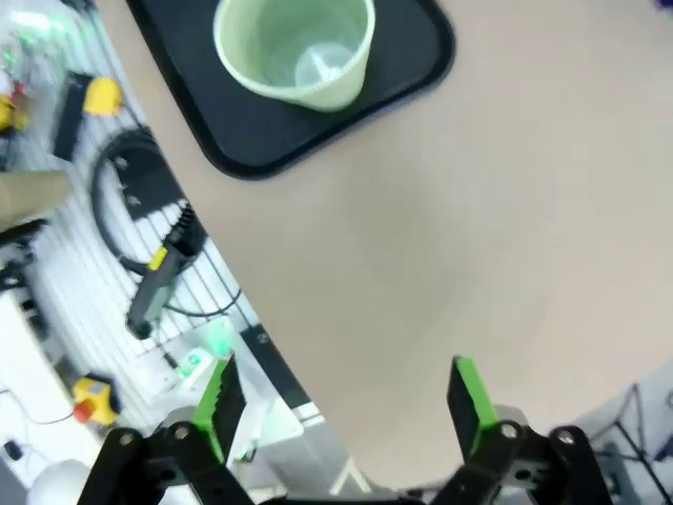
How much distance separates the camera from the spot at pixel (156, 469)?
It's about 87mm away.

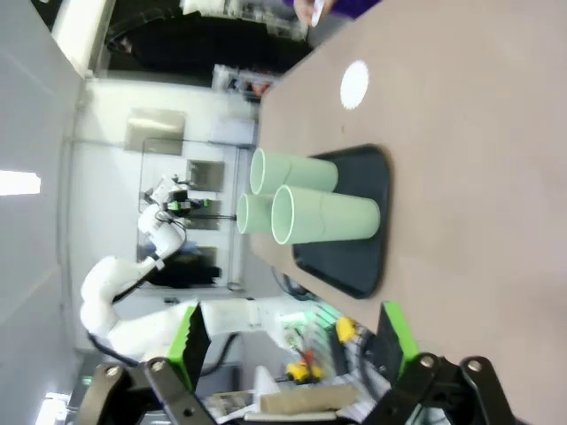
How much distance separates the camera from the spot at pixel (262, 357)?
It's about 3509mm away.

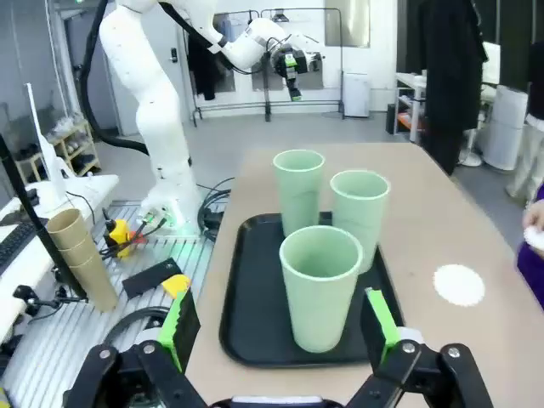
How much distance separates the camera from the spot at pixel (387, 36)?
It's about 3491mm away.

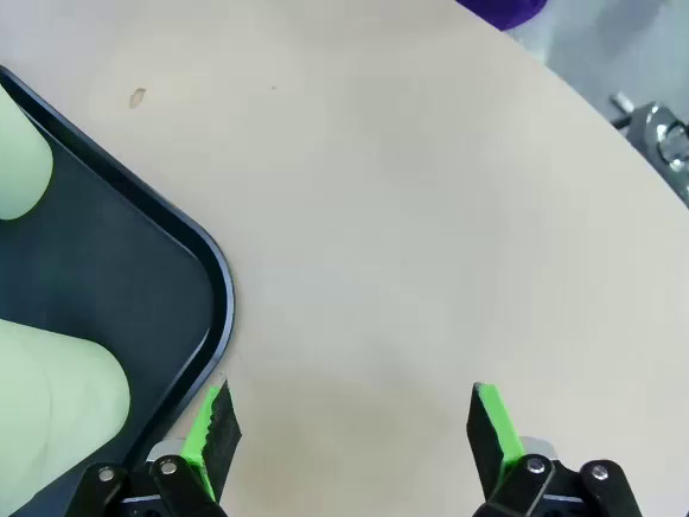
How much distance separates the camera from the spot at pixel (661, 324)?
It's about 283mm away.

